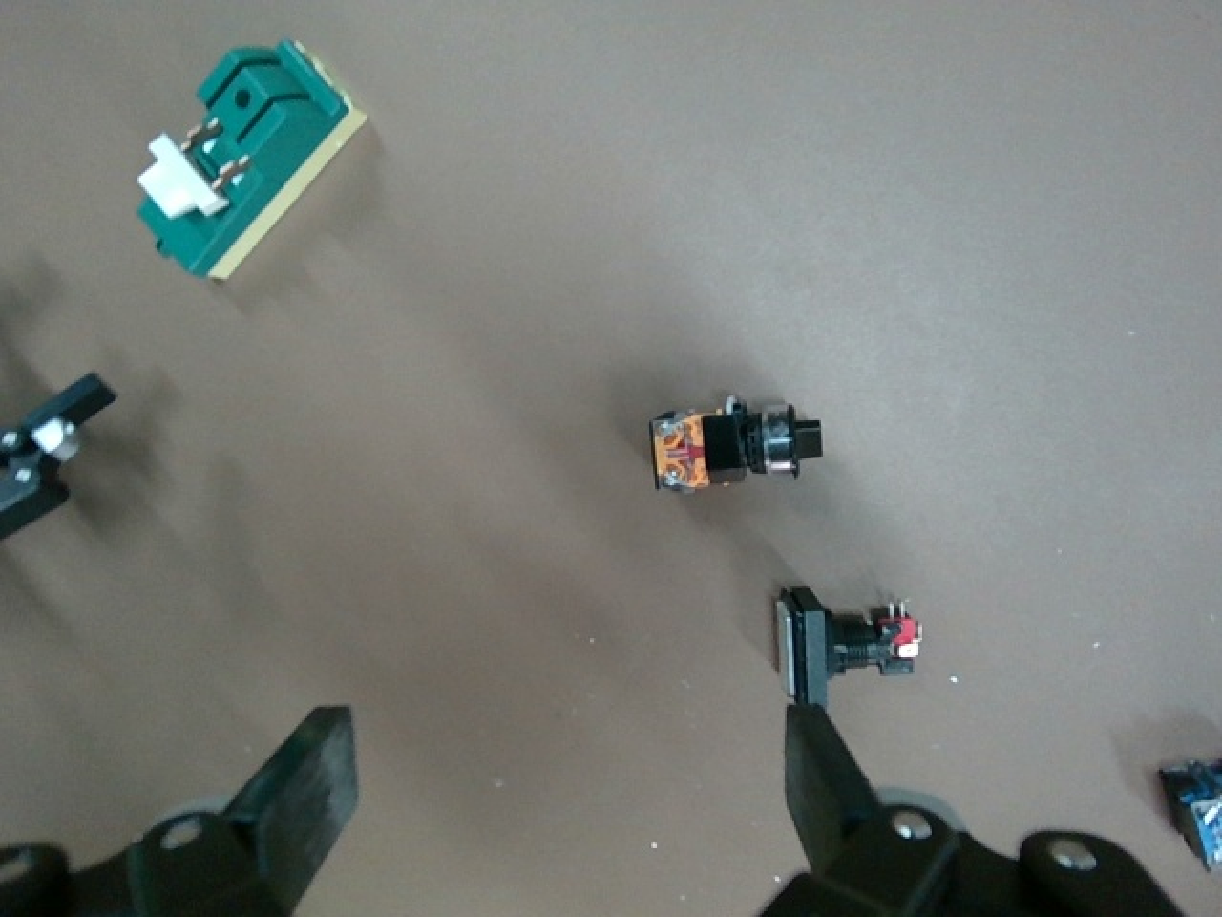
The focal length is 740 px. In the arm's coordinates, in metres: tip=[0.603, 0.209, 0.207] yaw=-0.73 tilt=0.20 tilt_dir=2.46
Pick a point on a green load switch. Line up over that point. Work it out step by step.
Green load switch: at (277, 123)
Spot straight below the gripper: (674, 524)
Error right in the image ≈ -0.178 m
Error up in the image ≈ 0.194 m
Image right, in the arm's axes = (cos(yaw), sin(yaw)) = (cos(-0.73), sin(-0.73)) = (0.745, -0.667)
Image up, in the arm's axes = (-sin(yaw), cos(yaw)) = (0.667, 0.745)
Move = error right × image right + error up × image up = -0.178 × (0.745, -0.667) + 0.194 × (0.667, 0.745) = (-0.003, 0.263) m
New position = tip + move = (0.603, 0.209) + (-0.003, 0.263) = (0.600, 0.472) m
Distance to move = √((-0.003)² + 0.263²) = 0.263 m
Lined up before the move (within 0.02 m)? 0.263 ≥ 0.02, so no
